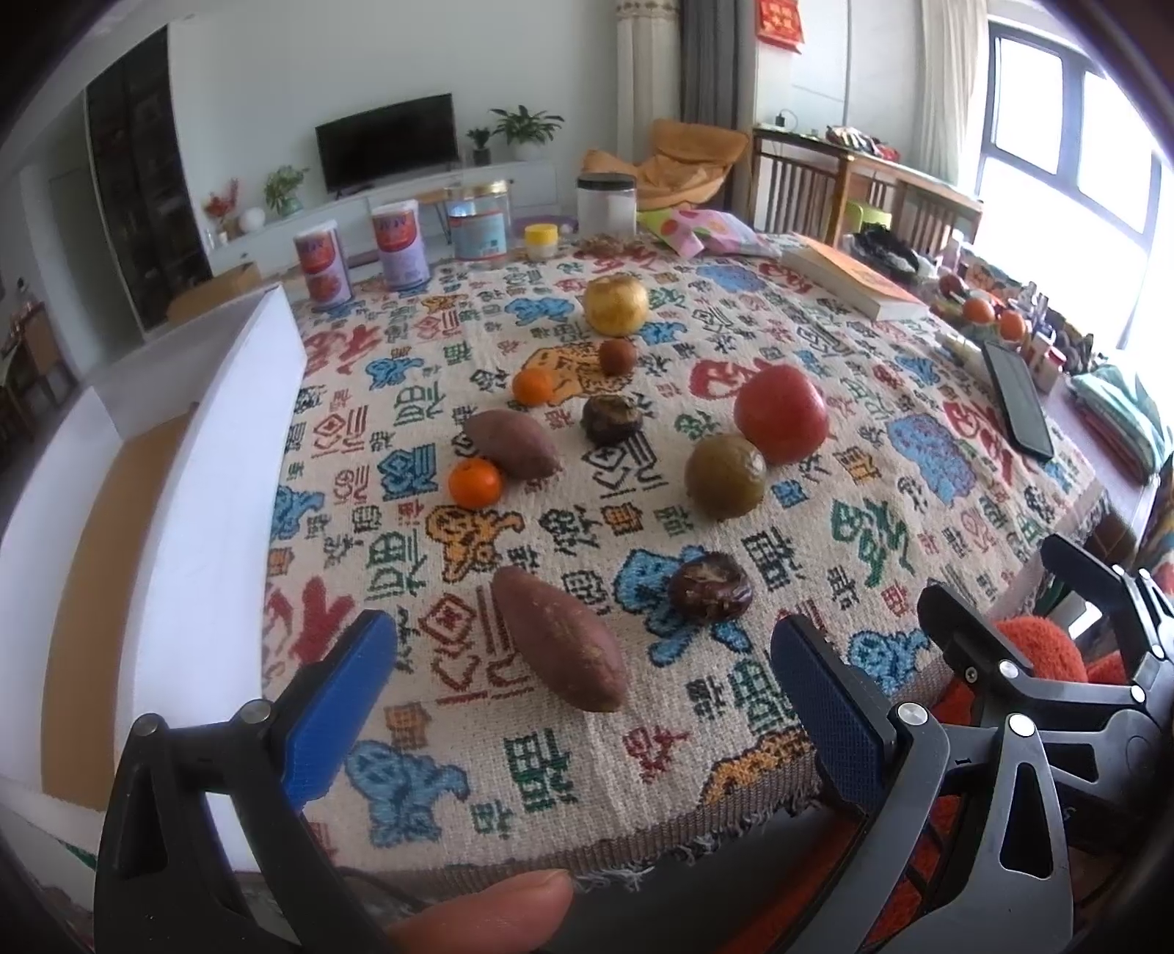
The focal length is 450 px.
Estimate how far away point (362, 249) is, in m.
2.328
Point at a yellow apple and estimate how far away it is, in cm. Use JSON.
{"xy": [615, 303], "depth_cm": 39.1}
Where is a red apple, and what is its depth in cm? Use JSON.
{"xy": [780, 413], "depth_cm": 26.4}
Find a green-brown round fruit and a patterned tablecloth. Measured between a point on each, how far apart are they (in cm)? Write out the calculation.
Green-brown round fruit: at (725, 475), depth: about 24.4 cm
Patterned tablecloth: at (866, 514), depth: about 26.8 cm
Offset in the image plane: about 12.0 cm
Depth offset = 26.8 - 24.4 = 2.4 cm
Total distance = sqrt(offset in the image plane^2 + depth offset^2) = sqrt(12.0^2 + 2.4^2) = 12.2 cm
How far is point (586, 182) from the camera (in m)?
0.522
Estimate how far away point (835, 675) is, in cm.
7.9
